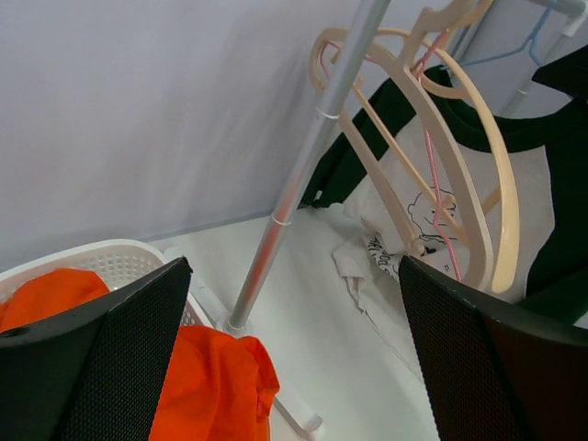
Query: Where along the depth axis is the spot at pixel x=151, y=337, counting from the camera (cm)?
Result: 11.3
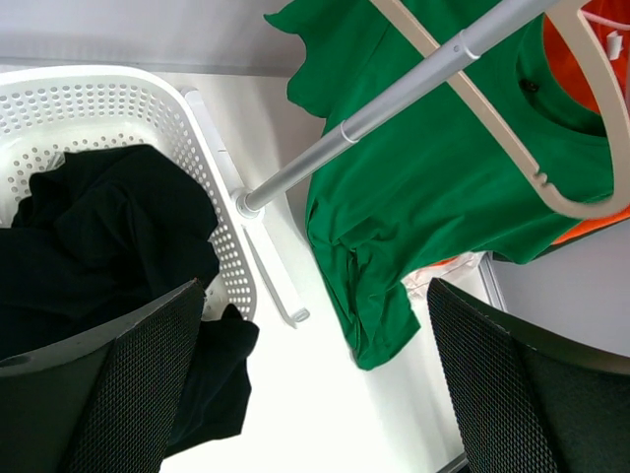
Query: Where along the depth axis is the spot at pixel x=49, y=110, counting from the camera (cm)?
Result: 43.3
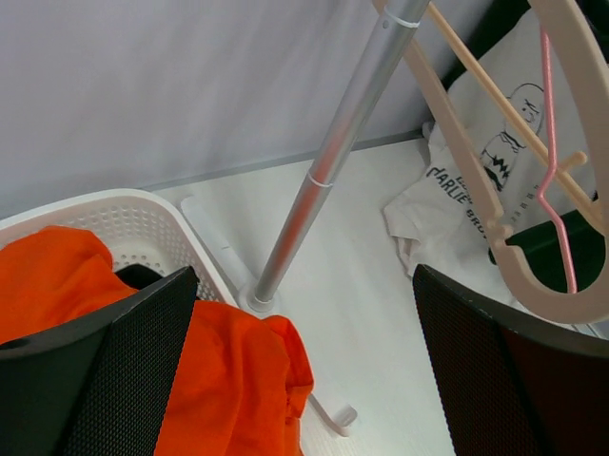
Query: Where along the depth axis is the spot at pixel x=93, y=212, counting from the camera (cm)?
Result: 42.9
